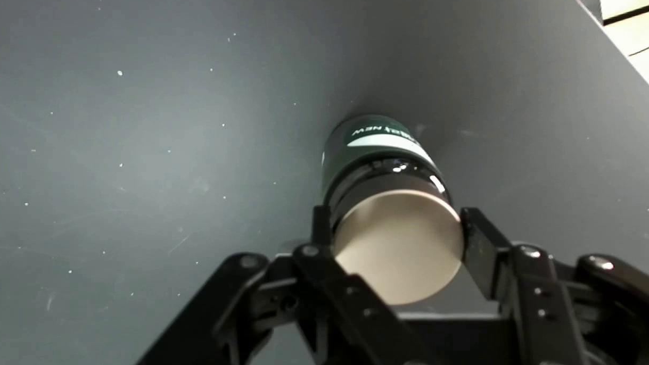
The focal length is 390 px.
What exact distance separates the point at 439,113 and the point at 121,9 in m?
0.206

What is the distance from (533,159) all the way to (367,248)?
18.3 centimetres

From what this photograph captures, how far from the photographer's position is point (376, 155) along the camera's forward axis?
183 mm

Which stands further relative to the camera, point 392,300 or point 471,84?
point 471,84

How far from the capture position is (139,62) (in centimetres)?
24.2

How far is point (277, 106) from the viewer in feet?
0.837

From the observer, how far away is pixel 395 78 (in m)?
0.253

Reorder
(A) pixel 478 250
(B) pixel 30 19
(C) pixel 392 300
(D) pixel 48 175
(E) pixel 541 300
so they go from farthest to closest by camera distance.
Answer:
(D) pixel 48 175 > (B) pixel 30 19 > (C) pixel 392 300 > (A) pixel 478 250 > (E) pixel 541 300

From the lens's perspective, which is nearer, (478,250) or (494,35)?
(478,250)

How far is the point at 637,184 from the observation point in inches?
11.31

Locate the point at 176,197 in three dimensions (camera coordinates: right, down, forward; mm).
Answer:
(-103, 10, 273)

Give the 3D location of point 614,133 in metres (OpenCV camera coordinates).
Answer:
(0.203, -0.034, 0.273)

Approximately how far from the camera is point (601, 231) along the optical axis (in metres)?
0.300

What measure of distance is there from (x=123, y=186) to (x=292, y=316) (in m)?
0.200

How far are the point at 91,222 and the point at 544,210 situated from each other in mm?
329

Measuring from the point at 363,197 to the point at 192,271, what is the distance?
0.192 meters

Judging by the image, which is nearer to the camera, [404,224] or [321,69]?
[404,224]

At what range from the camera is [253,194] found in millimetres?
275

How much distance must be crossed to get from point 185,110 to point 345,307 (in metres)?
0.204

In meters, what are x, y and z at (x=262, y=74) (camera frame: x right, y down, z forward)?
(-0.039, -0.068, 0.248)

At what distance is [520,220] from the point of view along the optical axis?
293mm

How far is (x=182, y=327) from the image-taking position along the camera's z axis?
89 millimetres

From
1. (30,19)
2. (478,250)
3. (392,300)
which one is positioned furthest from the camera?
(30,19)
